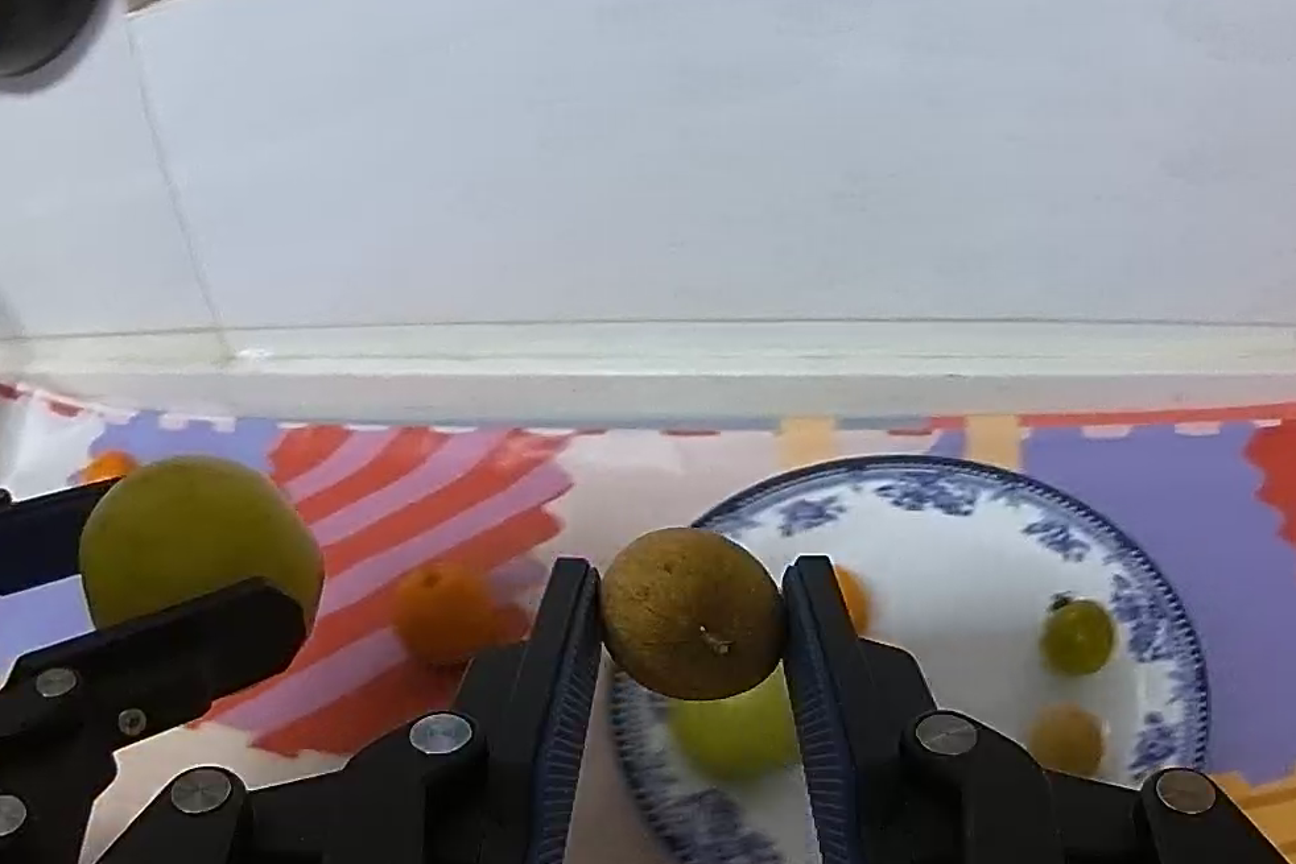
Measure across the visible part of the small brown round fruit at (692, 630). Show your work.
Real span: about 2.5 cm
Edges: (691, 702), (695, 527)
Apparent span = sqrt((695 - 691)^2 + (702 - 527)^2) = 175 px
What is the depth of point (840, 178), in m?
0.326
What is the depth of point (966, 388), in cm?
35.8
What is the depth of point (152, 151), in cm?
34.4
